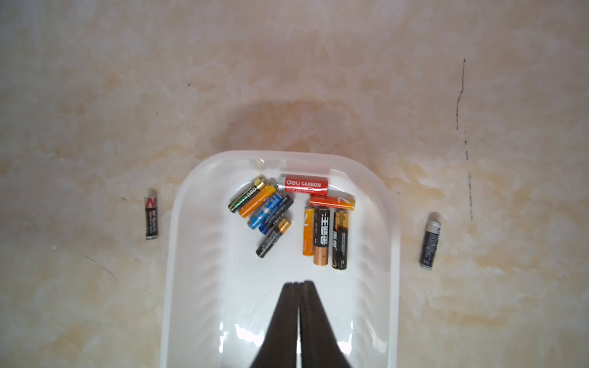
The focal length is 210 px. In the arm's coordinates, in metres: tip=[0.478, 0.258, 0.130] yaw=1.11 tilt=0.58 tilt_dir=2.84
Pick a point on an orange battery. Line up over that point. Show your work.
Orange battery: pixel (268, 189)
Where the gripper would land: (308, 250)
Offset right in the image ≈ -0.040 m
Offset up in the image ≈ 0.055 m
Image right, in the arm's axes = (cos(yaw), sin(yaw)) = (cos(1.11), sin(1.11)) = (0.445, 0.896)
Image up, in the arm's axes = (-sin(yaw), cos(yaw)) = (-0.896, 0.445)
Move = offset right · image right + offset up · image up = -0.040 · (0.445, 0.896) + 0.055 · (-0.896, 0.445) = (-0.067, -0.011) m
Goal = tip + move = (0.478, 0.258) + (-0.067, -0.011) = (0.411, 0.247) m
Length of the move = √((-0.067)² + (-0.011)²) = 0.068 m
Lined up already (within 0.02 m)? 0.068 ≥ 0.02, so no
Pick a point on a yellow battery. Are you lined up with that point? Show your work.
Yellow battery: pixel (309, 211)
Where the gripper would land: (308, 250)
Offset right in the image ≈ 0.001 m
Offset up in the image ≈ 0.035 m
Image right, in the arm's axes = (cos(yaw), sin(yaw)) = (cos(1.11), sin(1.11)) = (0.445, 0.896)
Image up, in the arm's axes = (-sin(yaw), cos(yaw)) = (-0.896, 0.445)
Move = offset right · image right + offset up · image up = 0.001 · (0.445, 0.896) + 0.035 · (-0.896, 0.445) = (-0.031, 0.016) m
Goal = tip + move = (0.478, 0.258) + (-0.031, 0.016) = (0.447, 0.274) m
Length of the move = √((-0.031)² + 0.016²) = 0.035 m
Lined up (within 0.02 m)? 0.035 ≥ 0.02, so no
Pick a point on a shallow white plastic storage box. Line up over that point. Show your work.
Shallow white plastic storage box: pixel (224, 285)
Where the gripper would land: (308, 250)
Offset right in the image ≈ -0.088 m
Offset up in the image ≈ -0.037 m
Image right, in the arm's axes = (cos(yaw), sin(yaw)) = (cos(1.11), sin(1.11)) = (0.445, 0.896)
Image up, in the arm's axes = (-sin(yaw), cos(yaw)) = (-0.896, 0.445)
Move = offset right · image right + offset up · image up = -0.088 · (0.445, 0.896) + (-0.037) · (-0.896, 0.445) = (-0.006, -0.095) m
Goal = tip + move = (0.478, 0.258) + (-0.006, -0.095) = (0.472, 0.163) m
Length of the move = √((-0.006)² + (-0.095)²) = 0.095 m
Lined up already (within 0.02 m)? 0.095 ≥ 0.02, so no
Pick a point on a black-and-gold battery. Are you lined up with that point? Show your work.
Black-and-gold battery: pixel (340, 216)
Where the gripper would land: (308, 250)
Offset right in the image ≈ 0.031 m
Offset up in the image ≈ 0.031 m
Image right, in the arm's axes = (cos(yaw), sin(yaw)) = (cos(1.11), sin(1.11)) = (0.445, 0.896)
Image up, in the arm's axes = (-sin(yaw), cos(yaw)) = (-0.896, 0.445)
Move = offset right · image right + offset up · image up = 0.031 · (0.445, 0.896) + 0.031 · (-0.896, 0.445) = (-0.014, 0.042) m
Goal = tip + move = (0.478, 0.258) + (-0.014, 0.042) = (0.464, 0.300) m
Length of the move = √((-0.014)² + 0.042²) = 0.044 m
Lined up (within 0.02 m)? 0.044 ≥ 0.02, so no
